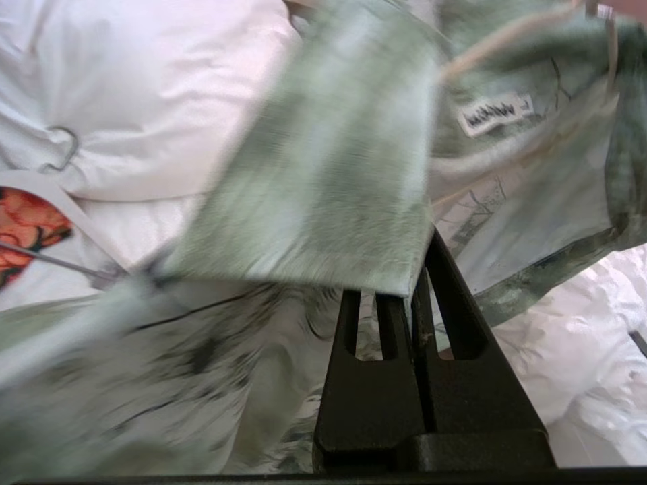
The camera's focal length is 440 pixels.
depth of pixel <95, 190>: 33 inches
range to pixel <643, 293>: 47 inches
pixel <60, 157> compared to pixel <565, 442>, nearer: pixel <60, 157>
pixel <94, 62> / pixel <60, 157> distance: 7 inches
point-to-point distance pixel <87, 260>–pixel <95, 190>: 5 inches
pixel <87, 260> range from camera: 32 inches
